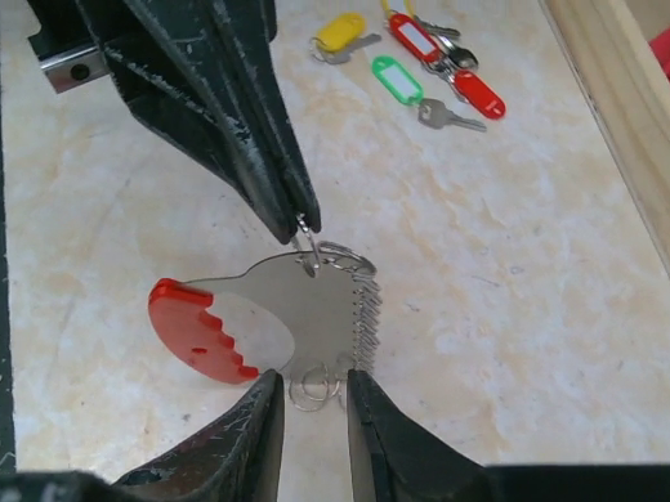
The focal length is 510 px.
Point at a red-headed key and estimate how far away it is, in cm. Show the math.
Pixel: (467, 84)
Opposite edges: (454, 73), (502, 116)
Span in the image = sqrt((502 - 454)^2 + (116 - 73)^2) = 64 px
Actual span ≈ 4.9 cm
Depth = focal length * actual span / span in the image = 510 * 4.9 / 64 = 39.0 cm
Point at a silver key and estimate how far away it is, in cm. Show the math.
Pixel: (432, 112)
Opposite edges: (419, 108), (486, 130)
Span in the image = sqrt((486 - 419)^2 + (130 - 108)^2) = 71 px
Actual span ≈ 5.3 cm
Depth = focal length * actual span / span in the image = 510 * 5.3 / 71 = 38.1 cm
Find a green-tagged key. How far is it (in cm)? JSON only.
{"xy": [387, 70], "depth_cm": 37.6}
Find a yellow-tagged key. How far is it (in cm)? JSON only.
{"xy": [340, 31], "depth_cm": 37.7}
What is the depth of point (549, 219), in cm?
35.8
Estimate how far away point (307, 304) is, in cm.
18.5
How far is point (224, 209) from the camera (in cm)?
31.8
